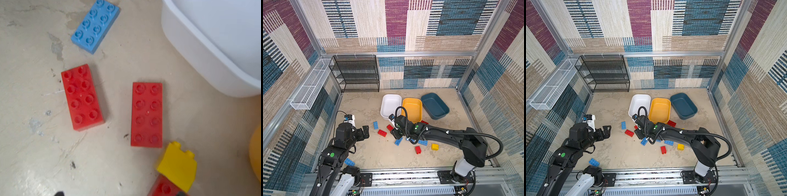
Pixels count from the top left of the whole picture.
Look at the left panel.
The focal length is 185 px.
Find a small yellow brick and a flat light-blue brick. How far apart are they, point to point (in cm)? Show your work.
Small yellow brick: at (177, 167), depth ~ 16.5 cm
Flat light-blue brick: at (94, 26), depth ~ 22.3 cm
Offset in the image plane ~ 16.3 cm
Depth offset = 22.3 - 16.5 = 5.8 cm
Distance = sqrt(offset in the image plane**2 + depth offset**2) = sqrt(16.3**2 + 5.8**2) = 17.3 cm
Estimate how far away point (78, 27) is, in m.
0.228
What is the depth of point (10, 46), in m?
0.238
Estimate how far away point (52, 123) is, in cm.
21.3
